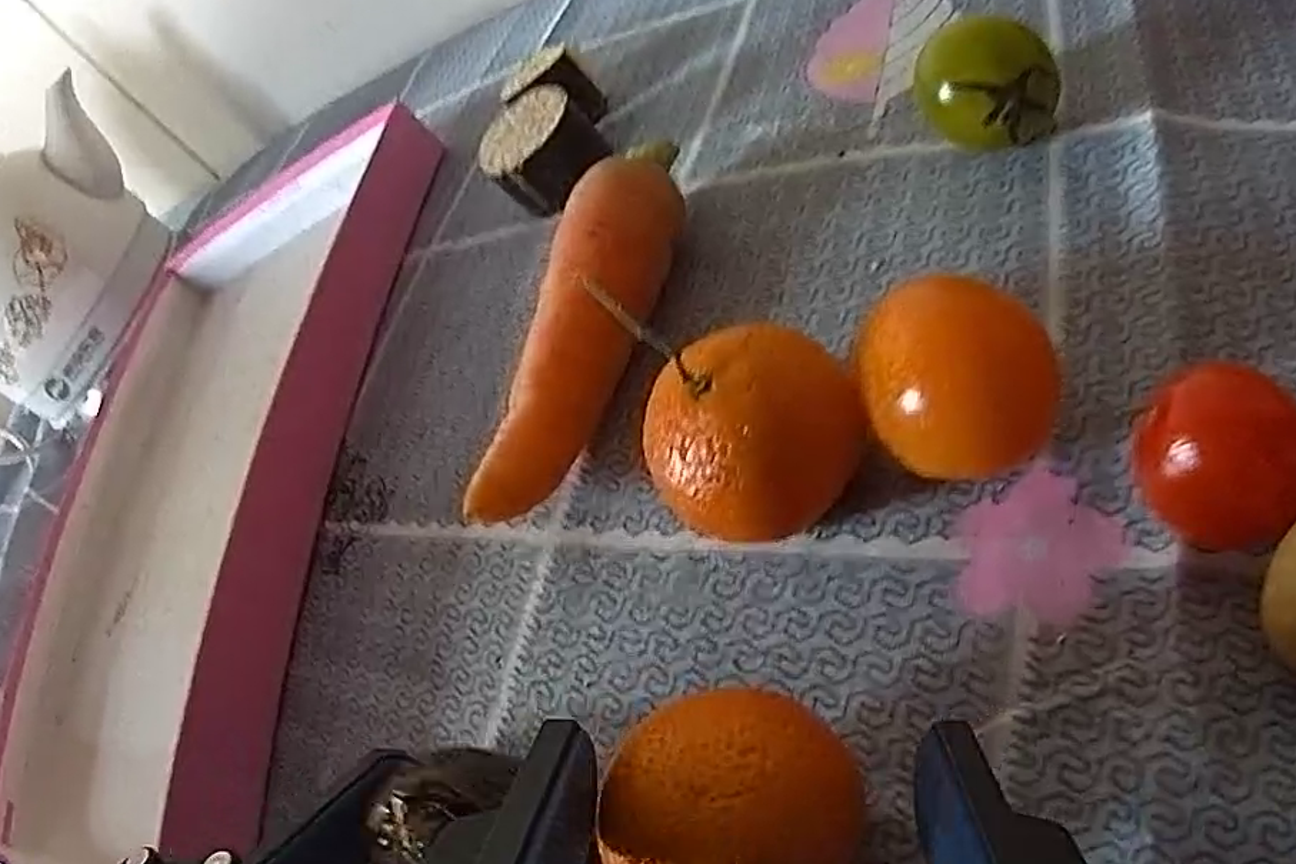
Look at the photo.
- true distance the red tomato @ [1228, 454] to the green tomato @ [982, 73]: 101 mm
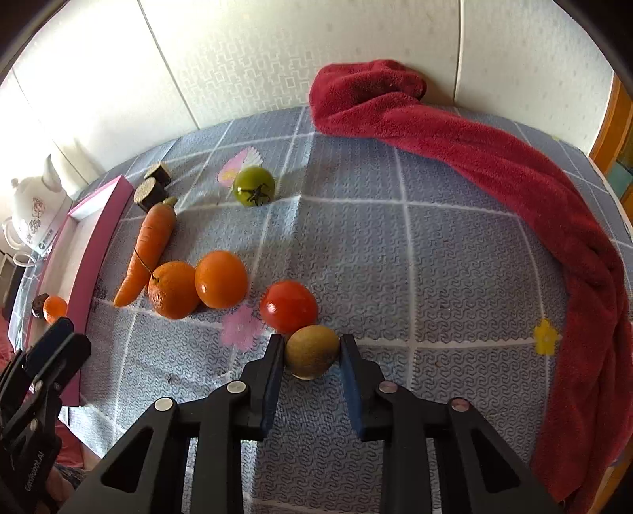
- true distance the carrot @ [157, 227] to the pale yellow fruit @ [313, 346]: 165 mm
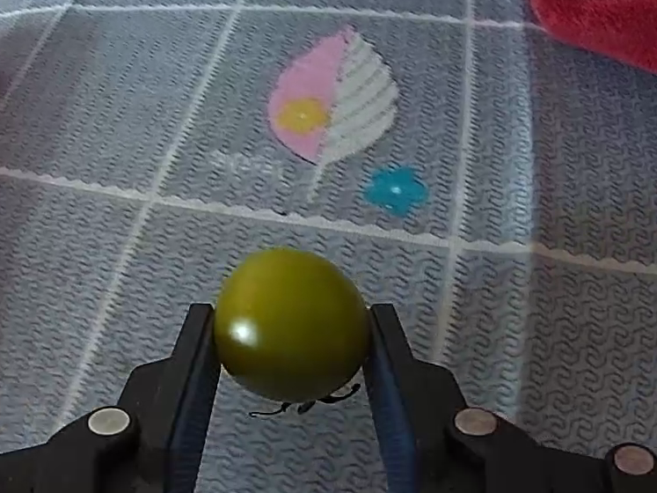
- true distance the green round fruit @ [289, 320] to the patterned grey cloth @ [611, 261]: 109 mm
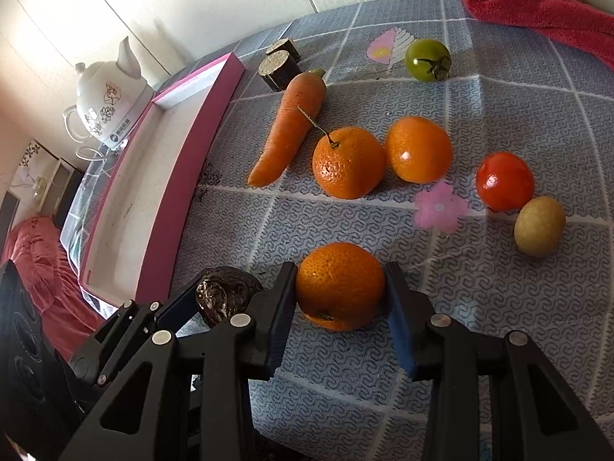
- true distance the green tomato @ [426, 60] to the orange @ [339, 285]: 148 mm
